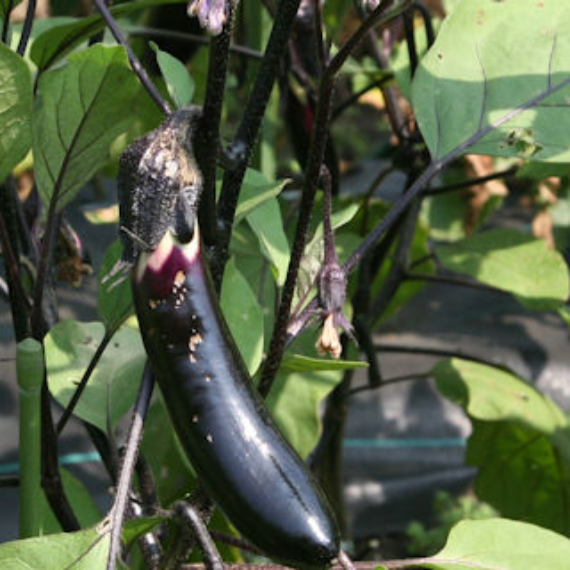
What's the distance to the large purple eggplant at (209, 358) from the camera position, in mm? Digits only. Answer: 657
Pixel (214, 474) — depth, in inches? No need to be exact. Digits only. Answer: 26
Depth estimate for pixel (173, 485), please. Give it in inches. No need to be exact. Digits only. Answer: 38
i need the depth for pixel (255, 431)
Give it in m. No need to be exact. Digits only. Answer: 0.66
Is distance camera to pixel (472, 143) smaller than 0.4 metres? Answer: No
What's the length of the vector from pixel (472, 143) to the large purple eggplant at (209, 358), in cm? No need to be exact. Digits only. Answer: 23
